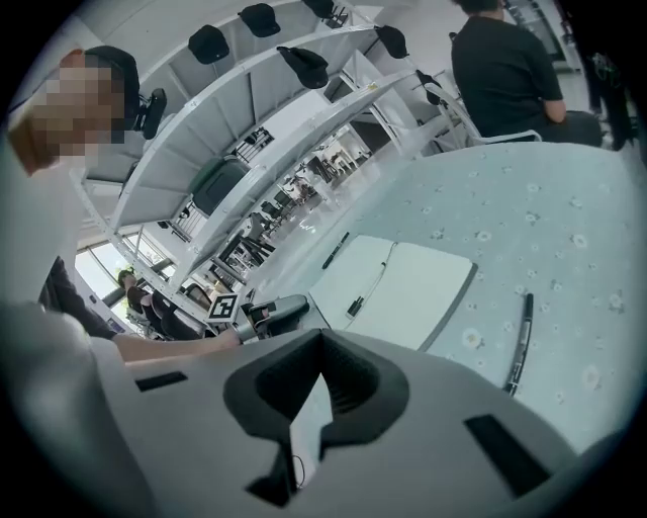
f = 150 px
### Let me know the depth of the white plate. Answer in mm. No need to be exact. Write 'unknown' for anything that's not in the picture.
unknown

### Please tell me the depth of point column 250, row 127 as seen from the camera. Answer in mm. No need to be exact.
849 mm

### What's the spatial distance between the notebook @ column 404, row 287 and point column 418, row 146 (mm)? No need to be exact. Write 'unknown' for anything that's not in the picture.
932 mm

